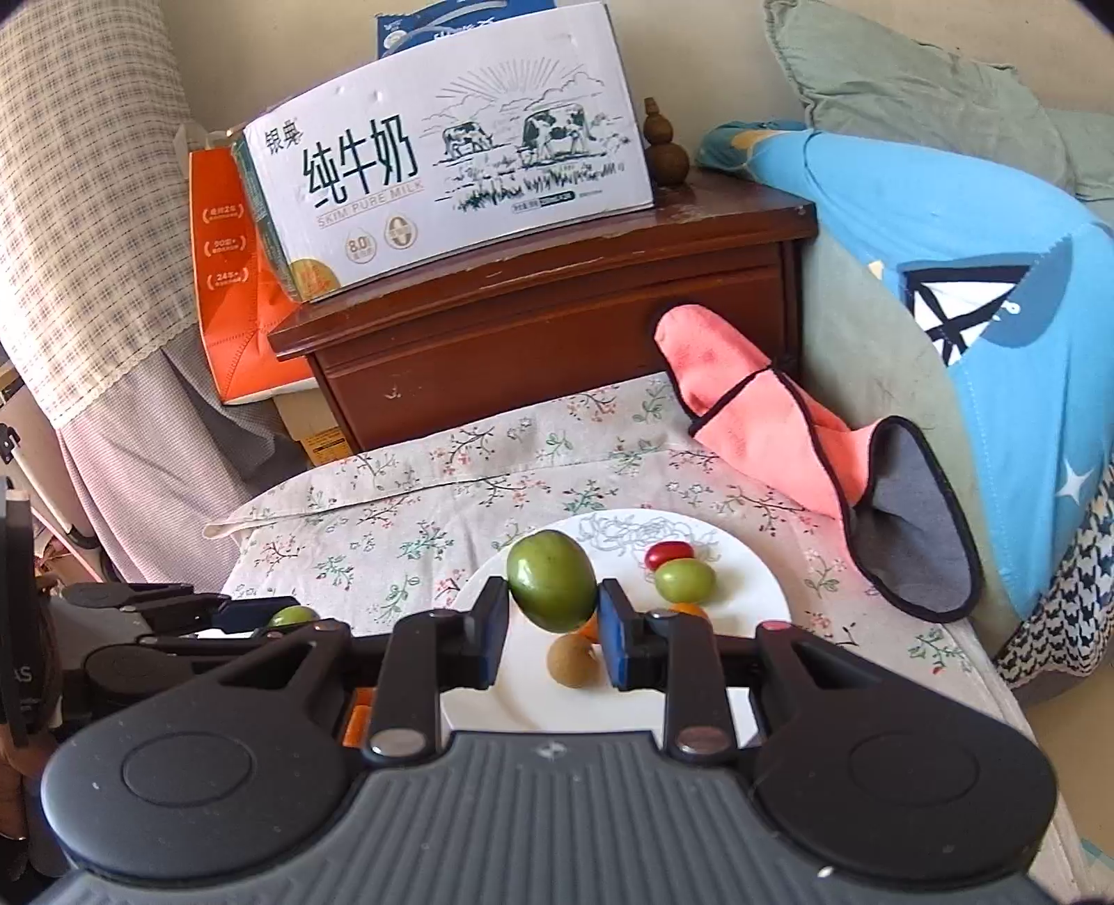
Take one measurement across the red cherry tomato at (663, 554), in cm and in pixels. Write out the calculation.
True size ≈ 3.1 cm
Endpoints: (644, 561), (690, 545)
Size in the image = √((690 - 644)² + (561 - 545)²) = 49 px
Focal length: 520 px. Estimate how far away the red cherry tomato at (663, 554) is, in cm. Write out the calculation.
Depth = focal length × true size / size in the image = 520 × 3.1 / 49 = 32.9 cm
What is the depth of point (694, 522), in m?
0.35
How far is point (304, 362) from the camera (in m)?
0.55
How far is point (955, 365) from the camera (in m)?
0.22
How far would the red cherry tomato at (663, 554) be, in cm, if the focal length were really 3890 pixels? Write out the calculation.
Depth = focal length × true size / size in the image = 3890 × 3.1 / 49 = 246.1 cm
